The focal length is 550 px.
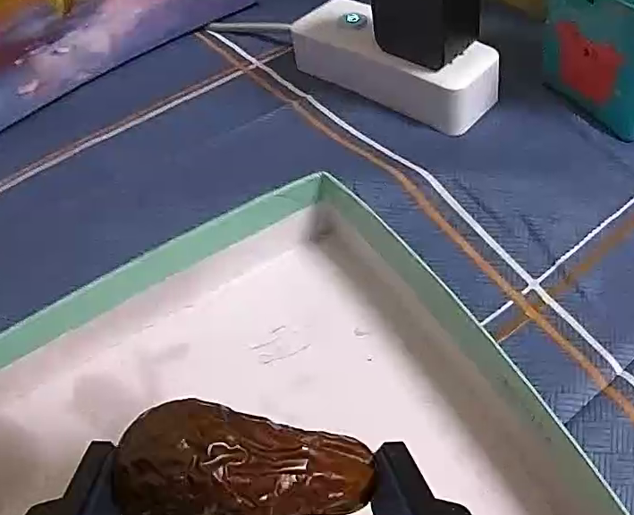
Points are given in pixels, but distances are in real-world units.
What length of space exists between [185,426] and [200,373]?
89 mm

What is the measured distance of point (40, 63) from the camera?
323mm

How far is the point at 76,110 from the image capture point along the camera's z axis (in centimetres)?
32.7

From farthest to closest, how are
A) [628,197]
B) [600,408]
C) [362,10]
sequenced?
[362,10], [628,197], [600,408]

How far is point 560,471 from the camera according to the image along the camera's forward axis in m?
0.137

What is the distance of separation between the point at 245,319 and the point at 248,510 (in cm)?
10.9

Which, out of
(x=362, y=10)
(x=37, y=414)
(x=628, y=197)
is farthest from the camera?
(x=362, y=10)

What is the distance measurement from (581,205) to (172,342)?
18.1 centimetres

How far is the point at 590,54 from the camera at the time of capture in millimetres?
237

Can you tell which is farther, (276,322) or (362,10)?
(362,10)

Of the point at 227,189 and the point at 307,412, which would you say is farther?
the point at 227,189

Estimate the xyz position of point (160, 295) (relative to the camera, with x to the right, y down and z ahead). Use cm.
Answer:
(-5.9, 1.4, 20.1)

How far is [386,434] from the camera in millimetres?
167

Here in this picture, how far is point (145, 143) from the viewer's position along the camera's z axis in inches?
11.25

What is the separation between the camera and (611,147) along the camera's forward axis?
0.241 metres

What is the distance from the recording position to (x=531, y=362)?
17.9 cm

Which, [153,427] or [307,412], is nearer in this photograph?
[153,427]

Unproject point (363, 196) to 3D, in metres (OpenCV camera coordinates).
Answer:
(0.020, -0.027, 0.238)

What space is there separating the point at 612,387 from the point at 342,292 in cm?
10.6

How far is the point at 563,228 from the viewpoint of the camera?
0.698ft

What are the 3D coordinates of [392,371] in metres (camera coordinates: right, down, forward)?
(0.026, 0.038, 0.182)

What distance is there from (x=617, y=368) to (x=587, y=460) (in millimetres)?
60

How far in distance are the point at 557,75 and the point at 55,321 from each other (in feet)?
0.889
